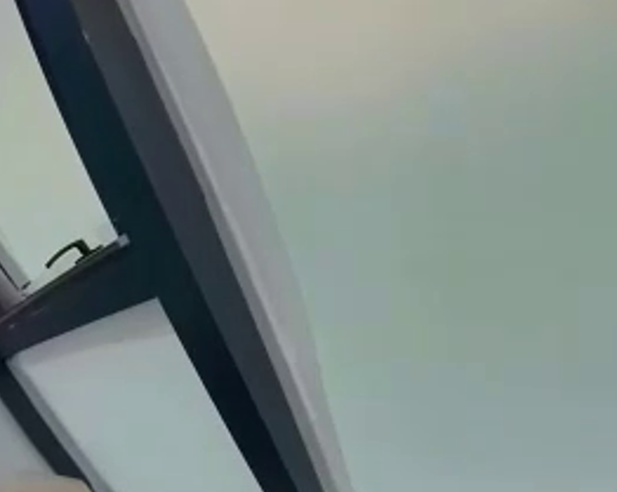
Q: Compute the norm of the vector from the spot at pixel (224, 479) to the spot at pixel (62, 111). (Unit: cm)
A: Roughly 75.8 cm.
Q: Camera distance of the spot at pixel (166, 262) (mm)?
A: About 430 mm.
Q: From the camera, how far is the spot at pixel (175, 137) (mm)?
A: Depth: 465 mm.
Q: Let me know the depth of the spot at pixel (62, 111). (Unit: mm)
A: It's about 419 mm away.
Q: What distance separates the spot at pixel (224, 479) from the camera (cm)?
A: Looks like 66.0 cm.
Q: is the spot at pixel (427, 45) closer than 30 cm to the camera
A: Nope
